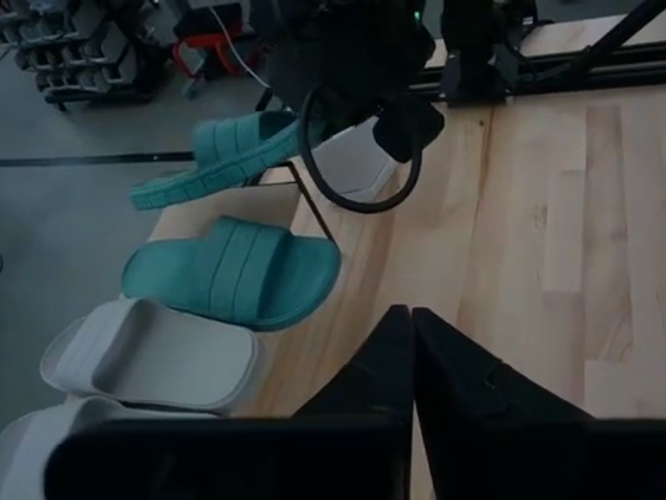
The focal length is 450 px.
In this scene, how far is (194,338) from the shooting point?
0.42 meters

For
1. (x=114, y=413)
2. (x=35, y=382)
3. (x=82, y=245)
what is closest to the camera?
(x=114, y=413)

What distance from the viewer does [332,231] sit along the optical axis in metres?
0.69

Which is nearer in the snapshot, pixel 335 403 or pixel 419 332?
pixel 335 403

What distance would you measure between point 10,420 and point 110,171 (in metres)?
1.38

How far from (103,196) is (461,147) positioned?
234.4 centimetres

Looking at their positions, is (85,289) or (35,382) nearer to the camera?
(35,382)

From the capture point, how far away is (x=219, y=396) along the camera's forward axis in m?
0.38

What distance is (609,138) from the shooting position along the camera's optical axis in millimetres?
604

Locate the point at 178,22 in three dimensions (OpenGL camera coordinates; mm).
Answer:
(-921, 1361, -2774)

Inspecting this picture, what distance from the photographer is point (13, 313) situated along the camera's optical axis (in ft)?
7.27

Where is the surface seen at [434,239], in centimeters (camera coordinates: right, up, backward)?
(14.3, 1.4, -61.6)

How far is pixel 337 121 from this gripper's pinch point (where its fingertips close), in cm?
26.5

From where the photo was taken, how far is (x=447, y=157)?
2.276 feet

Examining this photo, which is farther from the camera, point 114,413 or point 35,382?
point 35,382

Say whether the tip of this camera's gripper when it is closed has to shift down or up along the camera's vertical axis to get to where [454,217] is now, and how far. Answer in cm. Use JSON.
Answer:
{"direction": "up", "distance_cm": 6.6}

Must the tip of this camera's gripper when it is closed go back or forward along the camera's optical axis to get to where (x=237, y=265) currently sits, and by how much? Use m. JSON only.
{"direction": "forward", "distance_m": 0.319}

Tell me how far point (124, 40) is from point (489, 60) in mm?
2809

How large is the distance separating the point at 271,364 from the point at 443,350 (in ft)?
1.79

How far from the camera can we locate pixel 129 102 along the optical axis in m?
3.09

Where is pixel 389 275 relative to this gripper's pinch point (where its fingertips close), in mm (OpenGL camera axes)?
(59, -15, -501)

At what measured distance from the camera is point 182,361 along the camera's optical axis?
1.369 ft

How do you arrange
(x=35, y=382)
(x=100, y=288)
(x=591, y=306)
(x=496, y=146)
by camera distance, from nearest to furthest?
(x=591, y=306), (x=496, y=146), (x=35, y=382), (x=100, y=288)

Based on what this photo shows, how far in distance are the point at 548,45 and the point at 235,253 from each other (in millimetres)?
668

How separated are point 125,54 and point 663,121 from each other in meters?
3.05

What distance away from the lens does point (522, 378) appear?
66 millimetres

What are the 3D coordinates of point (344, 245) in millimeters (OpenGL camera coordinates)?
(19, 7, -670)
